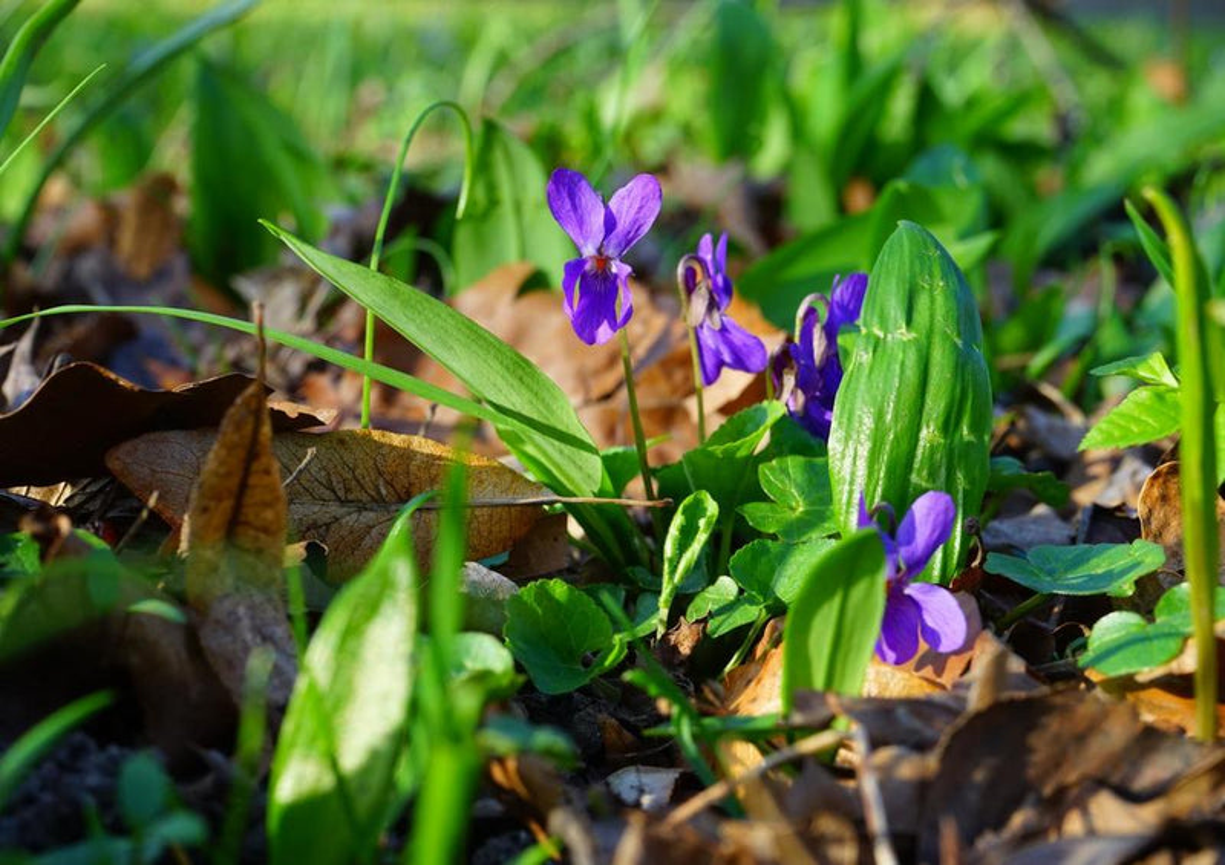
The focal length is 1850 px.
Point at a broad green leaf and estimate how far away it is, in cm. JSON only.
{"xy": [914, 394], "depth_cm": 20.9}
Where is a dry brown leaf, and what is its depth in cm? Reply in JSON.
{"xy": [343, 489], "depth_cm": 22.5}
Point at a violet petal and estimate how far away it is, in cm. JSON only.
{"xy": [576, 208], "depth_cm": 21.2}
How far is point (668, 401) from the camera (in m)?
0.292
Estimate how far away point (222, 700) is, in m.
0.189
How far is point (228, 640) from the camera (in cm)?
19.0
